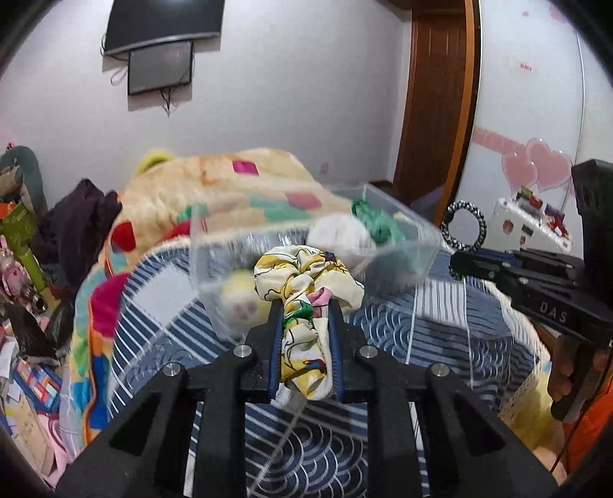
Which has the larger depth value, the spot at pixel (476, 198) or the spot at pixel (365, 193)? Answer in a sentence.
The farther one is the spot at pixel (476, 198).

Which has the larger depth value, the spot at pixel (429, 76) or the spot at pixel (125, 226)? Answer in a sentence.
The farther one is the spot at pixel (429, 76).

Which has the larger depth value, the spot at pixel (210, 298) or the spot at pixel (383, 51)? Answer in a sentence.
The farther one is the spot at pixel (383, 51).

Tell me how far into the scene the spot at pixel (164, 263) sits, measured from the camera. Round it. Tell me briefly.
Depth: 27 centimeters.

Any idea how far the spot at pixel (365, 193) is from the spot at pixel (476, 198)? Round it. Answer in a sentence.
It comes to 113 centimeters.

